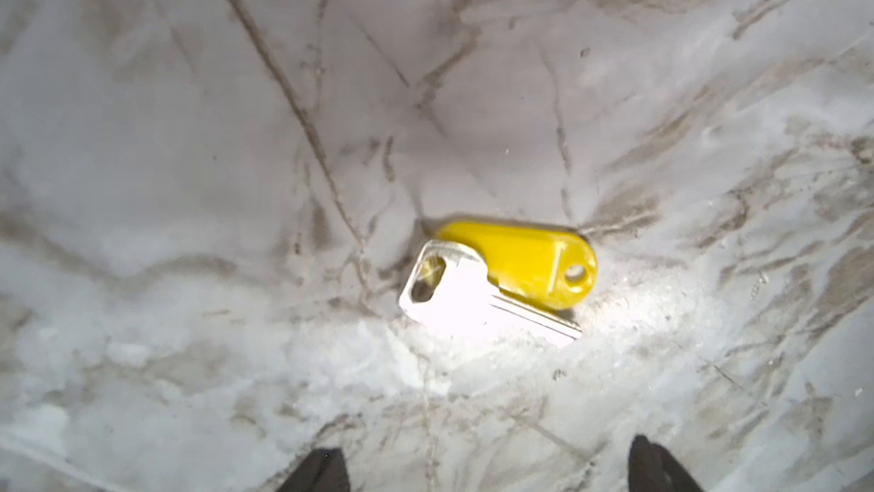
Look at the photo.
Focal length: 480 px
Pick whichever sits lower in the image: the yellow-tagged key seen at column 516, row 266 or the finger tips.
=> The finger tips are lower in the image.
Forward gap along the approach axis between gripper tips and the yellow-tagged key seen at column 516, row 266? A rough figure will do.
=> 5 cm in the pointing direction.
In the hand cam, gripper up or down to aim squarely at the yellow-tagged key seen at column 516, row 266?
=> Go up to aim at the yellow-tagged key seen at column 516, row 266.
